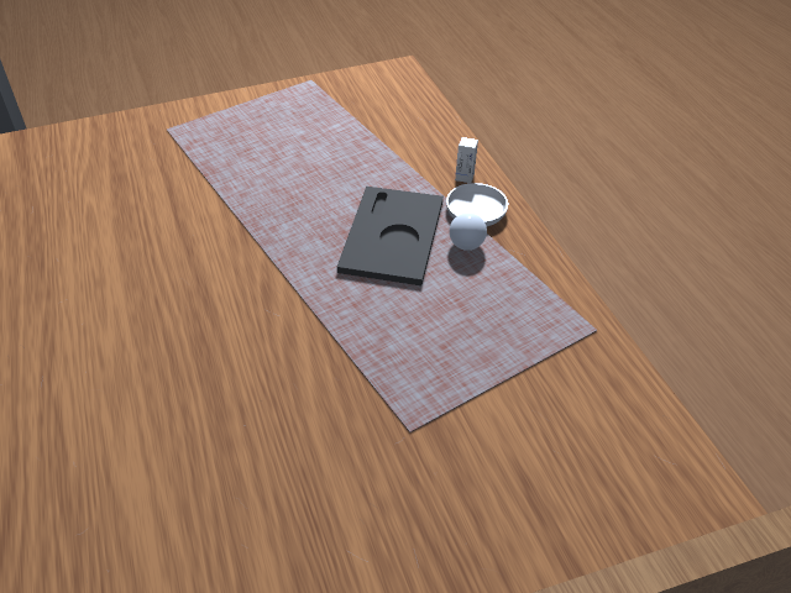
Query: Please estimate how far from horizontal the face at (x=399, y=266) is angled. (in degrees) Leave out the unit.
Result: 0
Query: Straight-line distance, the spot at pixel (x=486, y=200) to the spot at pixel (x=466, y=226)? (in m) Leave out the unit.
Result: 0.103
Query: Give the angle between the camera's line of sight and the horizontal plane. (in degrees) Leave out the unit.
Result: 46
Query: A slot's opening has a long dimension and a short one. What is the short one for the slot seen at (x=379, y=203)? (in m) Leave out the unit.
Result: 0.013
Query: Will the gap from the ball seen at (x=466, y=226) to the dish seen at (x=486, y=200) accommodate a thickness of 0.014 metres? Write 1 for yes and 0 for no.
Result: 0
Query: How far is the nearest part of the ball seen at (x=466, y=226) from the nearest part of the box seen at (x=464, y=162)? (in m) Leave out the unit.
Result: 0.099
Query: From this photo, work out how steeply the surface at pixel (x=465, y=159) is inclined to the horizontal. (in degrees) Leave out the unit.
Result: 90
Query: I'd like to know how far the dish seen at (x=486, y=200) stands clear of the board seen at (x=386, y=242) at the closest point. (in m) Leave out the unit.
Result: 0.005
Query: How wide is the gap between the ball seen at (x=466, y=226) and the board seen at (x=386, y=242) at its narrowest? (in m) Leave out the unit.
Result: 0.019
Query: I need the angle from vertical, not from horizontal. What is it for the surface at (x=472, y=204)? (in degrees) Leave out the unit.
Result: 90
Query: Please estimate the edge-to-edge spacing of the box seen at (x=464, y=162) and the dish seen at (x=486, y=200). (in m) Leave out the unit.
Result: 0.018
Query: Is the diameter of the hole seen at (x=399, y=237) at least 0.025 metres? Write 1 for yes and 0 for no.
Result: 1
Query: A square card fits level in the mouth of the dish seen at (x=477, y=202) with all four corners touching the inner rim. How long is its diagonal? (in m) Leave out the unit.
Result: 0.070
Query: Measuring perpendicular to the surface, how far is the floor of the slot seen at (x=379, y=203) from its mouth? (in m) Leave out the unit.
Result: 0.008
